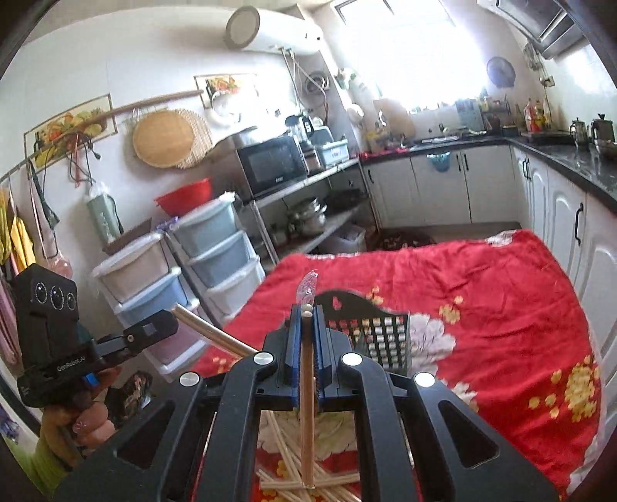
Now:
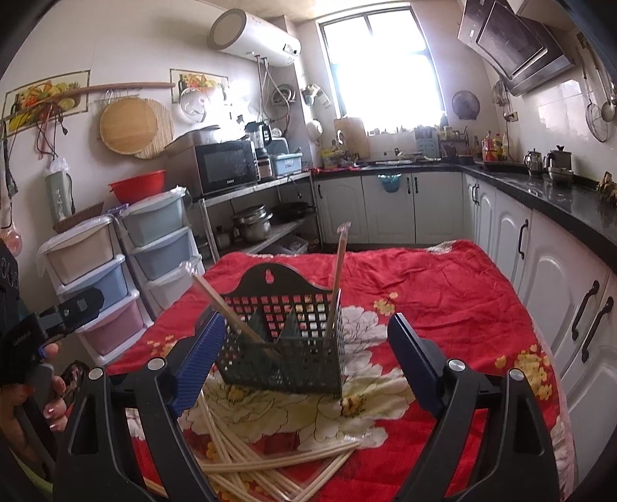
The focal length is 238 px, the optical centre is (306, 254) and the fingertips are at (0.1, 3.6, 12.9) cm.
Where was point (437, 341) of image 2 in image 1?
[500, 352]
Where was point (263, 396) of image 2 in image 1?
[332, 415]
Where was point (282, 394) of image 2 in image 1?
[351, 414]
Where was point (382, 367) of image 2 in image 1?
[447, 382]
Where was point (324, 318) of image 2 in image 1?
[391, 332]
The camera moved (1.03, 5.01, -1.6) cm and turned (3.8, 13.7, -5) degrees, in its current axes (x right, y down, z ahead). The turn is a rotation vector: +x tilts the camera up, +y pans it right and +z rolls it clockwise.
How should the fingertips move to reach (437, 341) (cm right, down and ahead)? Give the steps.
In image 1: (500, 352)
Lens distortion: too large to triangulate
Depth by eye ≈ 29.3 cm
Right of the camera ≈ 19.2 cm
Down from the camera ≈ 12.8 cm
Offset = (right, down, depth) − fingertips = (19.2, 12.8, 29.3) − (0.1, 3.6, 12.9) = (19.1, 9.2, 16.4) cm
Would the fingertips close on that exact spot? no
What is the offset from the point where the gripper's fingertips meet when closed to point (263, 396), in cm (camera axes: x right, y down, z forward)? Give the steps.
In image 1: (332, 415)
Lens distortion: too large to triangulate
Depth by eye ≈ 26.2 cm
Right of the camera ≈ -5.5 cm
Down from the camera ≈ 18.2 cm
Offset = (right, down, depth) − fingertips = (-5.5, 18.2, 26.2) − (0.1, 3.6, 12.9) = (-5.6, 14.6, 13.3) cm
Would the fingertips close on that exact spot? no
